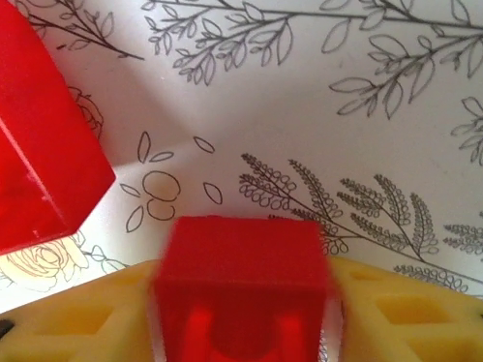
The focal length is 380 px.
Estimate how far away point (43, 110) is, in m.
0.07
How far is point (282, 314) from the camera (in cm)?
7.1
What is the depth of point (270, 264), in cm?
7.4
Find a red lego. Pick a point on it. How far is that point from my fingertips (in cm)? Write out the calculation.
Where the fingertips would meet: at (245, 275), depth: about 9.3 cm
Red lego: at (241, 298), depth: about 7.1 cm
Forward = object depth - fingertip depth = 7.1 - 9.3 = -2.2 cm
Right of the fingertips: about -0.1 cm
Down from the fingertips: about -0.4 cm
Total distance = sqrt(forward^2 + right^2 + down^2) = sqrt((-2.2)^2 + (-0.1)^2 + (-0.4)^2) = 2.2 cm
